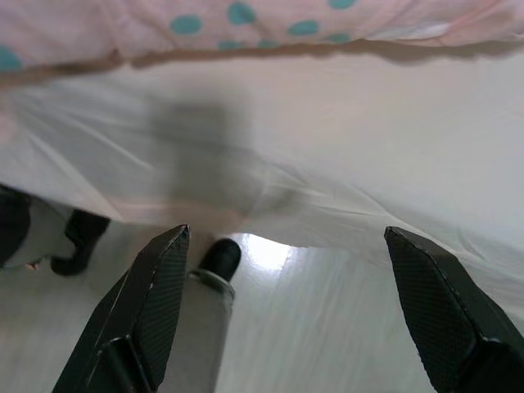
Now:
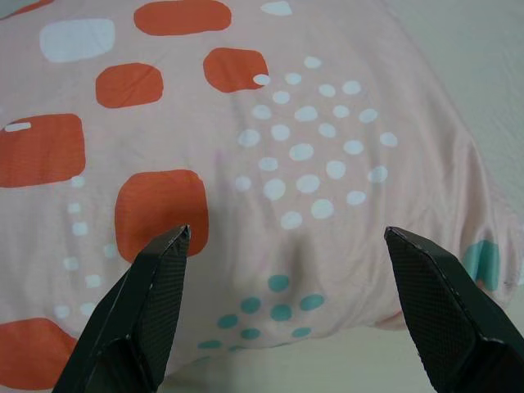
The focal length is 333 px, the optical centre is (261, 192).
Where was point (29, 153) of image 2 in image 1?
out of view
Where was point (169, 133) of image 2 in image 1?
out of view
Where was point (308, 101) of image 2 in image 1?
out of view
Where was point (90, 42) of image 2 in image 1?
out of view
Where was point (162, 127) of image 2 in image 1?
out of view
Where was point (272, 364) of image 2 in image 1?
[280, 79]
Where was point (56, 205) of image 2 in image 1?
out of view
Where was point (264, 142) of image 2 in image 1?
out of view
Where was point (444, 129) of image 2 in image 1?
out of view
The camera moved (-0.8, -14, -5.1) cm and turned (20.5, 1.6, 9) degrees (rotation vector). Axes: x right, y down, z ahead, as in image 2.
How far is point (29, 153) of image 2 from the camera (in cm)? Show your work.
Match in image 1: out of view, so can't triangulate
Estimated depth ~ 20.3 cm
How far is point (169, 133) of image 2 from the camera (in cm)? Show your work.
Match in image 1: out of view, so can't triangulate
Estimated depth ~ 21.5 cm
